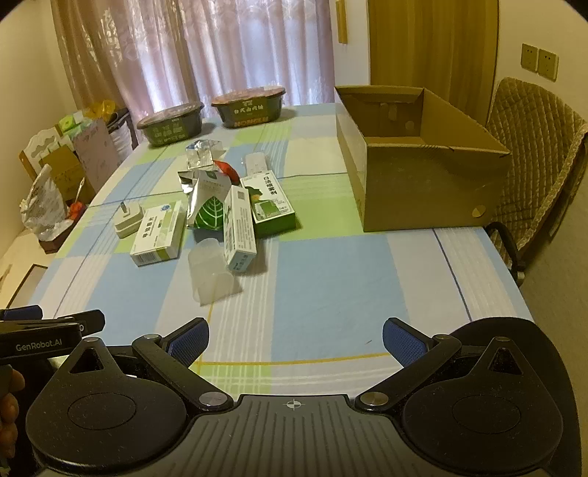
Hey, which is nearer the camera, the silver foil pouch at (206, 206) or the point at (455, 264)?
the point at (455, 264)
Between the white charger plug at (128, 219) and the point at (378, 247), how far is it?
16.1 in
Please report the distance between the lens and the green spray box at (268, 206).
14.9 in
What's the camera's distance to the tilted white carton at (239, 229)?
13.0 in
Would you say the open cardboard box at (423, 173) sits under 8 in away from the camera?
no
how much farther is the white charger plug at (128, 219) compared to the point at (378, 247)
2.7 in
